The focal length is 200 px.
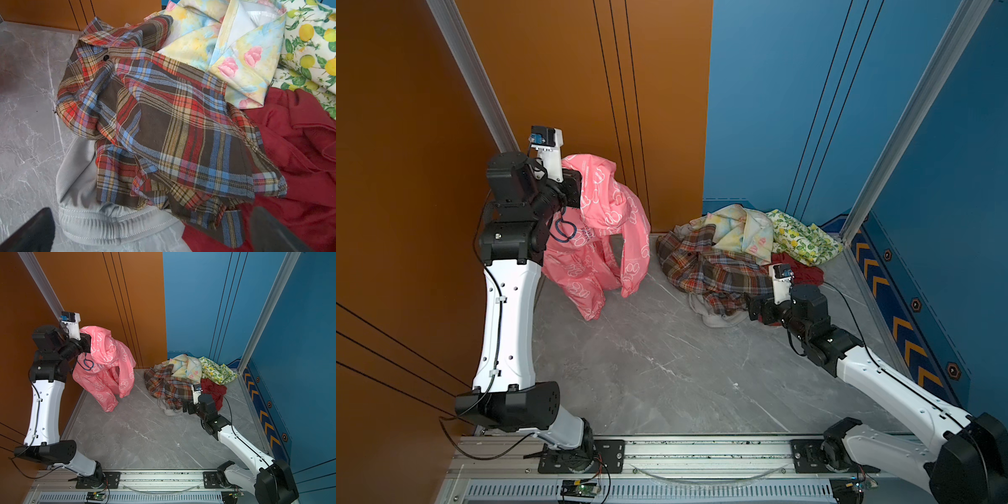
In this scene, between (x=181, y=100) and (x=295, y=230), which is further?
(x=295, y=230)

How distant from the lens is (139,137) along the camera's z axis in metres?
0.231

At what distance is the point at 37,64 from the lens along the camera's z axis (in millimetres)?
473

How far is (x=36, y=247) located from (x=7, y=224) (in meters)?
0.285

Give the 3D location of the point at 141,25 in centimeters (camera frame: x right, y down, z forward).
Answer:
(-5.2, -17.6, 35.2)

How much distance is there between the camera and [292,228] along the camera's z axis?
0.913ft

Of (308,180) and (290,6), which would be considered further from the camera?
(290,6)

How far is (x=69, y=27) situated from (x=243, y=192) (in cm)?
65.6

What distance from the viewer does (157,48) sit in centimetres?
39.4

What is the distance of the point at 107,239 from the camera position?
0.841 feet

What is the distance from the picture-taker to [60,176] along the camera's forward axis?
0.264 meters

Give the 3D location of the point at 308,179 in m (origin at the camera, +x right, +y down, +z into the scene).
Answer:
(0.175, 0.061, 0.273)

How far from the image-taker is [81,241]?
0.242 m

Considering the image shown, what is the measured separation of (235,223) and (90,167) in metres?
0.209

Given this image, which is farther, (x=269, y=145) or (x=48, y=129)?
(x=48, y=129)

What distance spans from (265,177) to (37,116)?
1.337 feet

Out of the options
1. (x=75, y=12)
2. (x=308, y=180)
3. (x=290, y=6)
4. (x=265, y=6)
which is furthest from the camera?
(x=75, y=12)

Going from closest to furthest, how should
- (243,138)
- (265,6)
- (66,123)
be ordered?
1. (243,138)
2. (66,123)
3. (265,6)

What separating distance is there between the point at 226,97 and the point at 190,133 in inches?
6.20

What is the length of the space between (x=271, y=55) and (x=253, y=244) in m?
0.322

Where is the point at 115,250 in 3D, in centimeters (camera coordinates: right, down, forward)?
(-7.1, 15.0, 27.0)

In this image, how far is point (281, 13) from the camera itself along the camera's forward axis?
1.077ft

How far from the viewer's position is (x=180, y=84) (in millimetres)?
272
